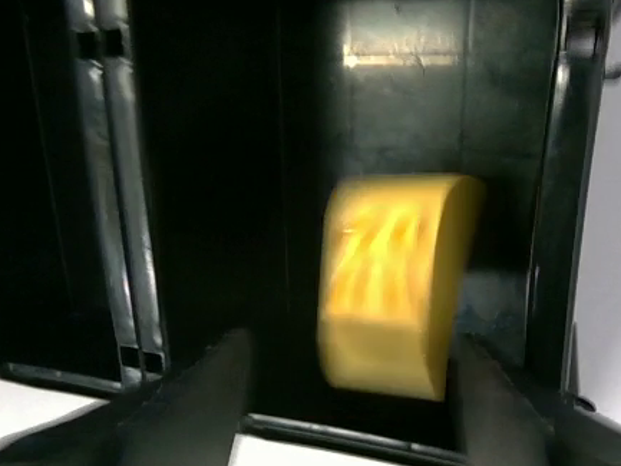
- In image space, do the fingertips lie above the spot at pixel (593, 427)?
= yep
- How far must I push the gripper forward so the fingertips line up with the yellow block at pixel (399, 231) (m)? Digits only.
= 0.041
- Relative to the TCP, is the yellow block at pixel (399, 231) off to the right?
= yep
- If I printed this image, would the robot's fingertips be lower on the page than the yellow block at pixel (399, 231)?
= yep
